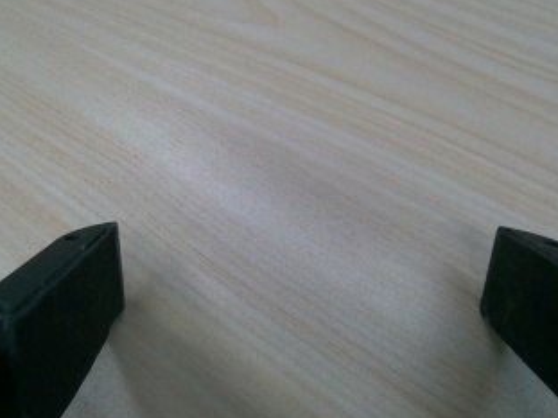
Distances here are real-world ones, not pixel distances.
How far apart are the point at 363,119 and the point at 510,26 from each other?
77 mm

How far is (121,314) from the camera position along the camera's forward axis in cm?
9.7

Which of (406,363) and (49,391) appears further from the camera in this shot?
(406,363)

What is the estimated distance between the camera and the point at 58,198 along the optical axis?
0.11 meters

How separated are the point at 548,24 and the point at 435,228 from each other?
0.10 meters

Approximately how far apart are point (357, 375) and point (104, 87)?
11.9 cm

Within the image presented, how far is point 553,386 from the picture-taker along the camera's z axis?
2.74 inches

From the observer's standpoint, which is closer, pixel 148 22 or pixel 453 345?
pixel 453 345

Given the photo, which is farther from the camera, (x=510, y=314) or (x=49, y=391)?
(x=510, y=314)

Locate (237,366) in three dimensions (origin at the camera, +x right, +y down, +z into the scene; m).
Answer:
(-0.010, 0.037, 0.092)

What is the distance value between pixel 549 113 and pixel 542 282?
0.09 meters

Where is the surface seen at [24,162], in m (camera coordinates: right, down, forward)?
(-0.078, -0.014, 0.116)

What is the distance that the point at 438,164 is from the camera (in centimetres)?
12.1

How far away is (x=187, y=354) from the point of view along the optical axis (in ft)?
0.30

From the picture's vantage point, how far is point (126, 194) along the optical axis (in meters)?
0.11

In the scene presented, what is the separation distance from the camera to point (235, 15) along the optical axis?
15.0cm

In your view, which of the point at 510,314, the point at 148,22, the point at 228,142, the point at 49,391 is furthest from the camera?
the point at 148,22

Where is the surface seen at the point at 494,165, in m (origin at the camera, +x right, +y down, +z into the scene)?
(0.066, -0.013, 0.122)

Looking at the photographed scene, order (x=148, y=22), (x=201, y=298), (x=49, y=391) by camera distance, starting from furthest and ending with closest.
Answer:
(x=148, y=22)
(x=201, y=298)
(x=49, y=391)

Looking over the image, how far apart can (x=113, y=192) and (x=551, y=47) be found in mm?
162

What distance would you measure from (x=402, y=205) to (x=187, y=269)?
0.06 meters

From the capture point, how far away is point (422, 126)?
128 mm

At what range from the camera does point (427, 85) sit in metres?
0.14
